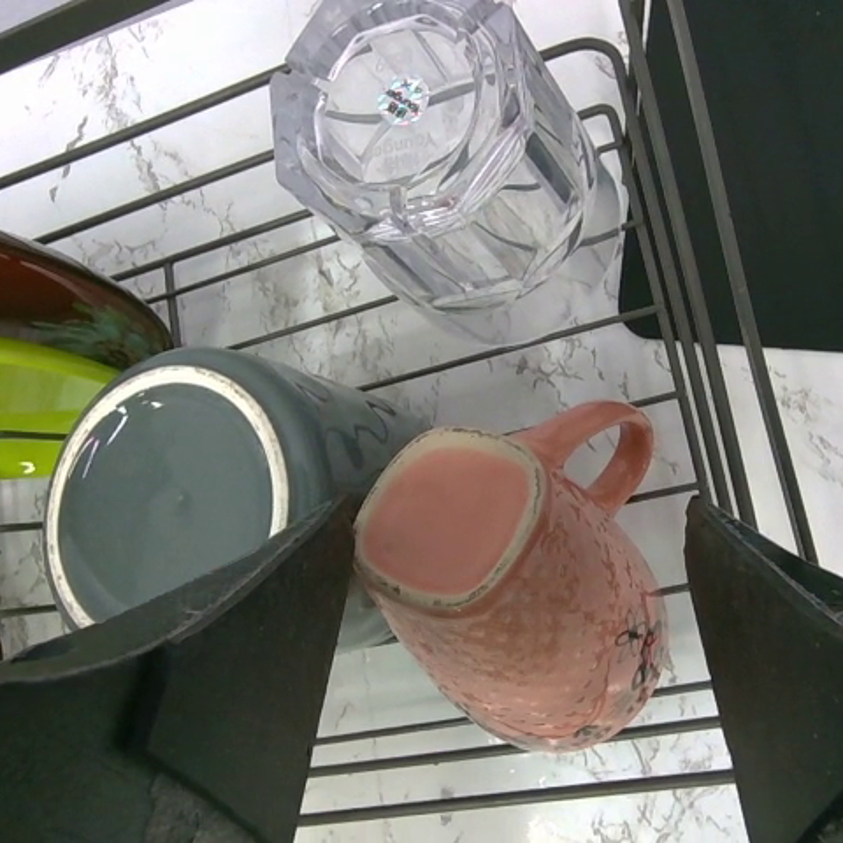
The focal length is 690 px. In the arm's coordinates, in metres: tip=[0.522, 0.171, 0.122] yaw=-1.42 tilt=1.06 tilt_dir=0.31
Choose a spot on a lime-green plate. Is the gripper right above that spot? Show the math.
Lime-green plate: at (28, 387)
Spot straight below the gripper: (518, 518)
Error right in the picture ≈ -0.151 m
Error up in the picture ≈ 0.040 m
Picture right, in the arm's axes = (cos(yaw), sin(yaw)) = (cos(-1.42), sin(-1.42)) = (0.150, -0.989)
Picture up, in the arm's axes = (-sin(yaw), cos(yaw)) = (0.989, 0.150)
Move = error right × picture right + error up × picture up = -0.151 × (0.150, -0.989) + 0.040 × (0.989, 0.150) = (0.017, 0.155) m
Goal = tip + move = (0.522, 0.171) + (0.017, 0.155) = (0.539, 0.326) m
Distance to move = √(0.017² + 0.155²) = 0.156 m
Lined up (within 0.02 m)? 0.156 ≥ 0.02, so no
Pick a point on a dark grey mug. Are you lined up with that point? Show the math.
Dark grey mug: at (208, 448)
Spot straight below the gripper: (518, 518)
Error right in the picture ≈ -0.074 m
Error up in the picture ≈ 0.016 m
Picture right, in the arm's axes = (cos(yaw), sin(yaw)) = (cos(-1.42), sin(-1.42)) = (0.150, -0.989)
Picture up, in the arm's axes = (-sin(yaw), cos(yaw)) = (0.989, 0.150)
Move = error right × picture right + error up × picture up = -0.074 × (0.150, -0.989) + 0.016 × (0.989, 0.150) = (0.005, 0.076) m
Goal = tip + move = (0.522, 0.171) + (0.005, 0.076) = (0.527, 0.247) m
Distance to move = √(0.005² + 0.076²) = 0.076 m
Lined up (within 0.02 m)? 0.076 ≥ 0.02, so no
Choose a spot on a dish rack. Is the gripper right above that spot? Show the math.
Dish rack: at (657, 218)
Spot straight below the gripper: (518, 518)
Error right in the picture ≈ 0.027 m
Error up in the picture ≈ 0.111 m
Picture right, in the arm's axes = (cos(yaw), sin(yaw)) = (cos(-1.42), sin(-1.42)) = (0.150, -0.989)
Picture up, in the arm's axes = (-sin(yaw), cos(yaw)) = (0.989, 0.150)
Move = error right × picture right + error up × picture up = 0.027 × (0.150, -0.989) + 0.111 × (0.989, 0.150) = (0.114, -0.010) m
Goal = tip + move = (0.522, 0.171) + (0.114, -0.010) = (0.636, 0.161) m
Distance to move = √(0.114² + (-0.010)²) = 0.114 m
Lined up (within 0.02 m)? 0.114 ≥ 0.02, so no
